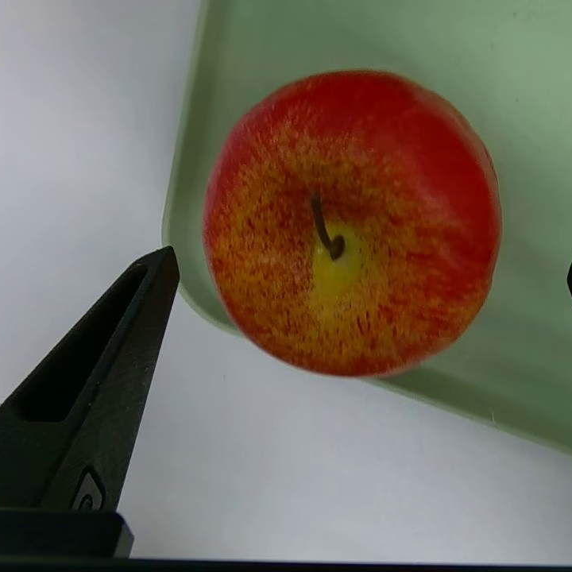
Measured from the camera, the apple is 117 millimetres away.
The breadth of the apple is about 70 millimetres.
